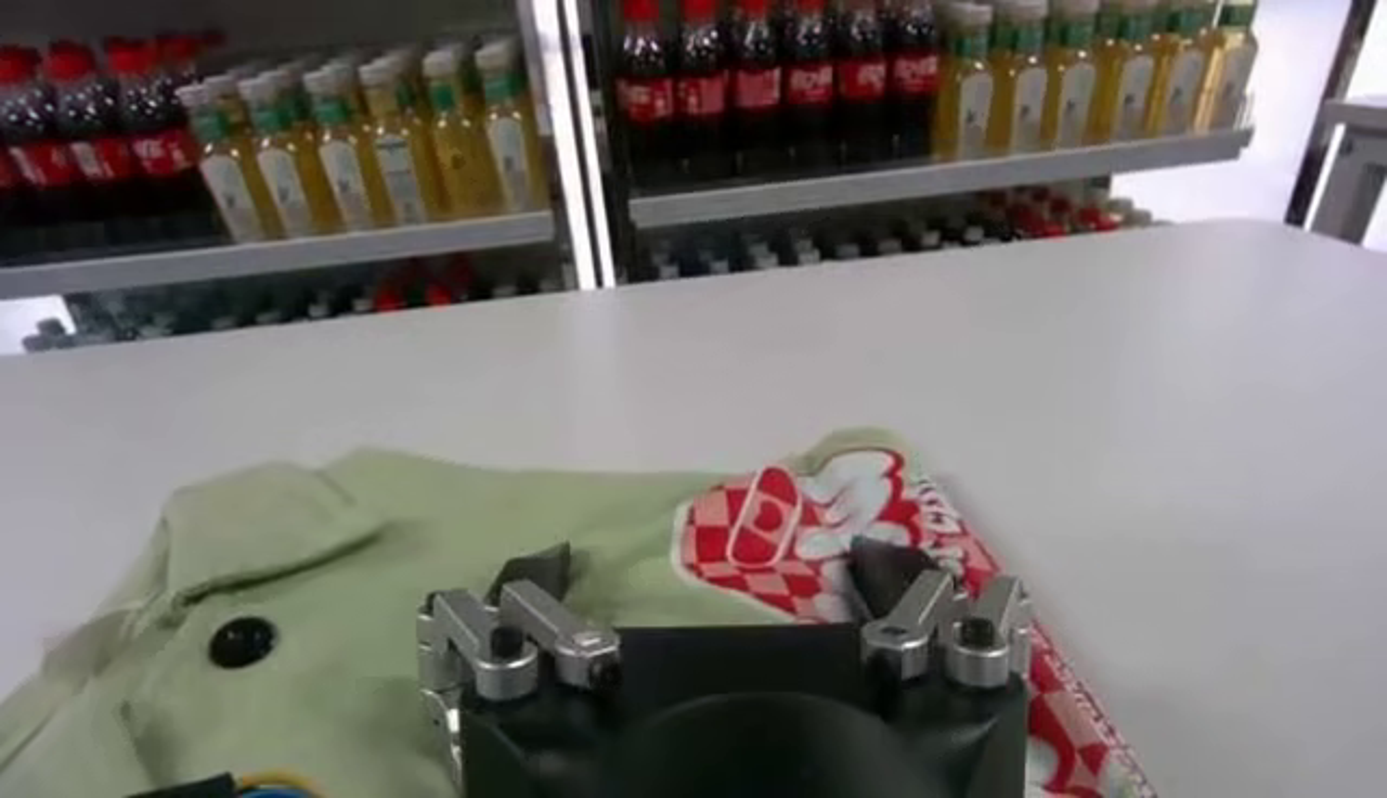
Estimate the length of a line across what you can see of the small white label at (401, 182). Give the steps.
Physical span ≈ 11.0 cm
Endpoints: (389, 136), (411, 221)
Span in pixels = √((411 − 389)² + (221 − 136)²) = 88 px
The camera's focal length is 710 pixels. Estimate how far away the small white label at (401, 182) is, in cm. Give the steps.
Distance from the camera = focal length × physical span ÷ span in pixels = 710 × 11.0 ÷ 88 = 88.8 cm
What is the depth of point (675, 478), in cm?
26.3
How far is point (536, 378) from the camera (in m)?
0.358
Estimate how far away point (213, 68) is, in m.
0.999
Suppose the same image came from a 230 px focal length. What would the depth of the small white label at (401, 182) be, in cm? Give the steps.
Distance from the camera = focal length × physical span ÷ span in pixels = 230 × 11.0 ÷ 88 = 28.8 cm
